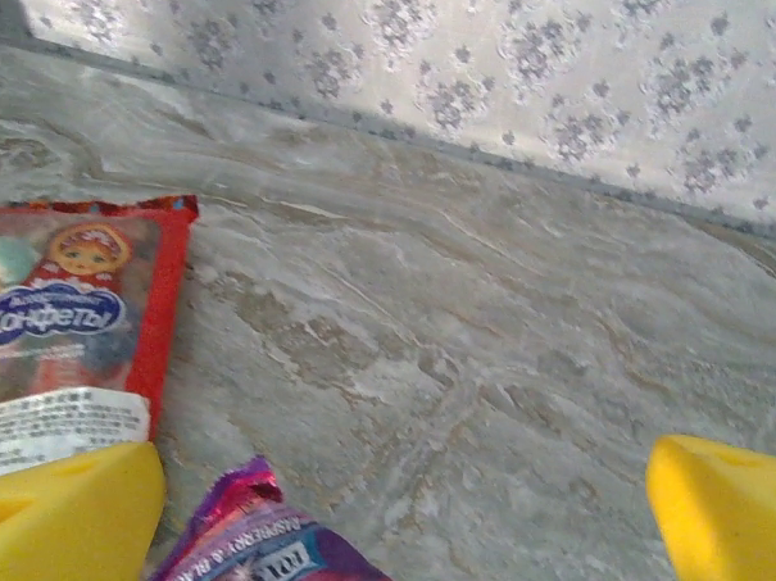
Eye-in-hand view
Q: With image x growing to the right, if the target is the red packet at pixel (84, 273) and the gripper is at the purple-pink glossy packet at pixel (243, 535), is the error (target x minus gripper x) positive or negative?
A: negative
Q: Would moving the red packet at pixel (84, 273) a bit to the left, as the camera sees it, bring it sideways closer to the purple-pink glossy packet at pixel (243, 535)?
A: no
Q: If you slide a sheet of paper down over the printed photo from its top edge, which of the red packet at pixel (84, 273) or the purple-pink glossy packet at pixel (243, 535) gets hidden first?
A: the red packet
